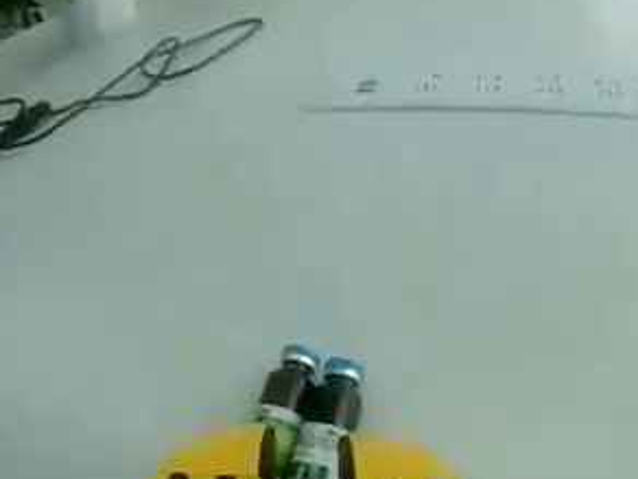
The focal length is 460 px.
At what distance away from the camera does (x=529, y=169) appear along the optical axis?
0.22 metres

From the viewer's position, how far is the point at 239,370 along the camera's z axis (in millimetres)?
182

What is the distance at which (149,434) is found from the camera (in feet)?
0.55

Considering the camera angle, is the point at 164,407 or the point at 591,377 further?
the point at 164,407

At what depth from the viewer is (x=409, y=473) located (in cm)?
8.6

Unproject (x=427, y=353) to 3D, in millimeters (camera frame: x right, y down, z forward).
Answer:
(41, 43, 169)

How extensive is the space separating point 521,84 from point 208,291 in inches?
9.21

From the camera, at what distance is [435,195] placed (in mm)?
225

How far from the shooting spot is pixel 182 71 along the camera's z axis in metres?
0.41

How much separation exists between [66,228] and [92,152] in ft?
0.32

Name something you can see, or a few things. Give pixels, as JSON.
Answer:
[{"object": "cable", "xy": [38, 119]}]

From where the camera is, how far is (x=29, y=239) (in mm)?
286

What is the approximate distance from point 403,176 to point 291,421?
0.472 ft

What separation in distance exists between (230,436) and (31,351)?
17.6 centimetres

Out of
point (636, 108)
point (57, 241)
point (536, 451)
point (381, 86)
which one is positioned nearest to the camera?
point (536, 451)

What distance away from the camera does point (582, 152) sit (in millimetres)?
220

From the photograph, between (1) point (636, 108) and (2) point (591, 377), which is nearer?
(2) point (591, 377)

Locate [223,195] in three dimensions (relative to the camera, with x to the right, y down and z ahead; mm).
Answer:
(-55, -25, 264)
